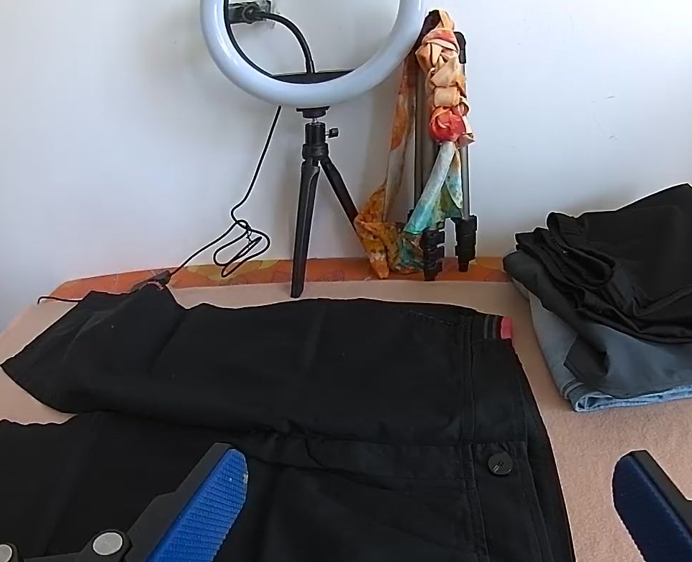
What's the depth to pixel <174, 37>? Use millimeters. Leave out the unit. 526
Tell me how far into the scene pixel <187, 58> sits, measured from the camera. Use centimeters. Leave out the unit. 53.8
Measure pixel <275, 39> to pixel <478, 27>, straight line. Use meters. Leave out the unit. 0.252
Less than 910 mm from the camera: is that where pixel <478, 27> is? yes
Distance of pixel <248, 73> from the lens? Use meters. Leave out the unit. 0.463
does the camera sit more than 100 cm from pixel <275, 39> no
